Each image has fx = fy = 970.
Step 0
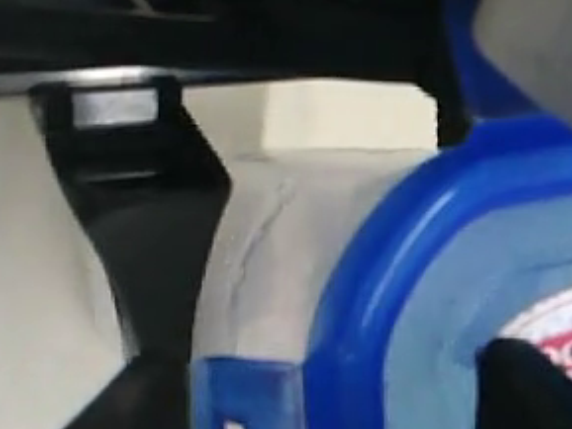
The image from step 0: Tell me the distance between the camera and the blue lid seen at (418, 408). Somewhere near 5.0 in.
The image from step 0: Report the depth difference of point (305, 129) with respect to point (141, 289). Around 5.8 in deeper.
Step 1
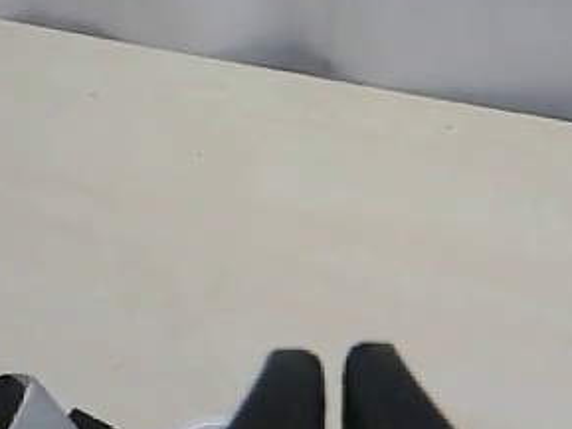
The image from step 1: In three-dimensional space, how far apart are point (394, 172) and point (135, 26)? Best guess: 9.2 in.
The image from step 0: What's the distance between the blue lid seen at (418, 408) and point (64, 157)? Around 2.4 in.
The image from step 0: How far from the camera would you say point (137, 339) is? The camera is 5.6 in from point (137, 339).
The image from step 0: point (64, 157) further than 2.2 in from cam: yes
